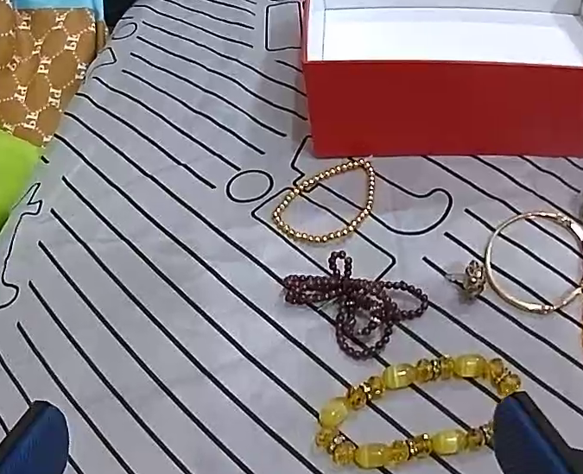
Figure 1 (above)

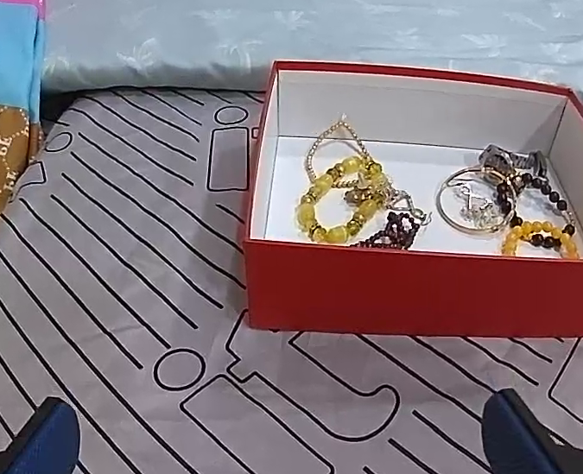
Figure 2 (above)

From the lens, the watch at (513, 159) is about 38.0 cm away.
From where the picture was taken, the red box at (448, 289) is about 24.7 cm away.
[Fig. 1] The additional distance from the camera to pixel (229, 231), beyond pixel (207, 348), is 3.9 cm.
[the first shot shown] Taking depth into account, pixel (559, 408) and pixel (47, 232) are 28.6 cm apart.
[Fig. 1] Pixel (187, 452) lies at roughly 21.0 cm from the camera.
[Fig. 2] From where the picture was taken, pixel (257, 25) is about 46.9 cm away.
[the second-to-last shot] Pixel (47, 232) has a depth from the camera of 29.1 cm.
